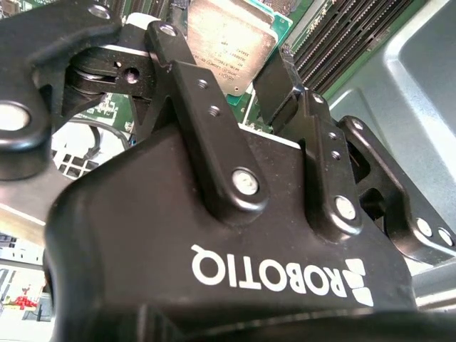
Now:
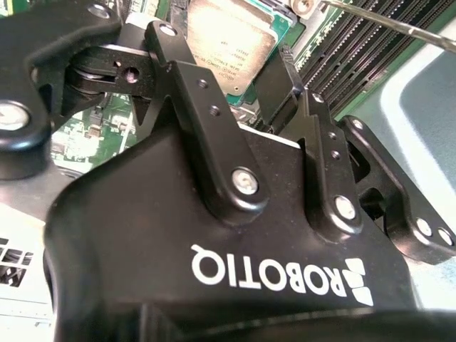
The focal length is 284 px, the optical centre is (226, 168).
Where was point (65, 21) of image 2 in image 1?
on the gripper
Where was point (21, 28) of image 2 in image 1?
on the gripper
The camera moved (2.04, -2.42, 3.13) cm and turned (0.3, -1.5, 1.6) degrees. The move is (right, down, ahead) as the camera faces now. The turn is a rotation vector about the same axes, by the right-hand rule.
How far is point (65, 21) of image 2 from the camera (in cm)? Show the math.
Same point in image 1: it moves with the camera, so can't triangulate
Depth ~ 8.8 cm
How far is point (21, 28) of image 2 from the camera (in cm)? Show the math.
Same point in image 1: it moves with the camera, so can't triangulate
Depth ~ 7.8 cm
